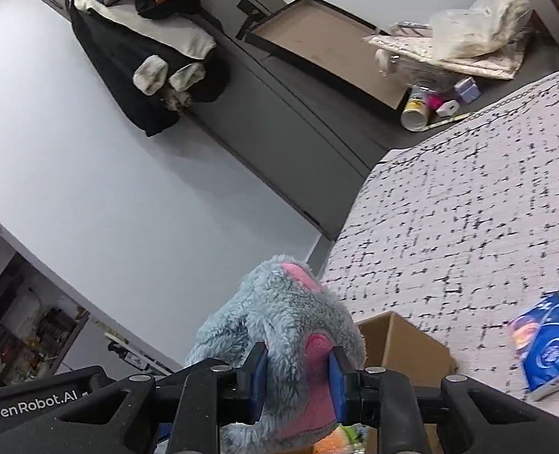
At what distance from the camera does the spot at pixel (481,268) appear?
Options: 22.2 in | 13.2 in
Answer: 13.2 in
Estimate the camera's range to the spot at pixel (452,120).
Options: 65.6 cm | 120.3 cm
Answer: 65.6 cm
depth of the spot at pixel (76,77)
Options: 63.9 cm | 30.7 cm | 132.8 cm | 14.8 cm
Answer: 132.8 cm
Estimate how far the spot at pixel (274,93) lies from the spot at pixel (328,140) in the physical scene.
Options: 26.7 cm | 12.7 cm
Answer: 26.7 cm
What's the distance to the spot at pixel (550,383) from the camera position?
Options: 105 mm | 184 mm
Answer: 184 mm
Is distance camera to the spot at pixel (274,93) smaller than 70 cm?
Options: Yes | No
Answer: No
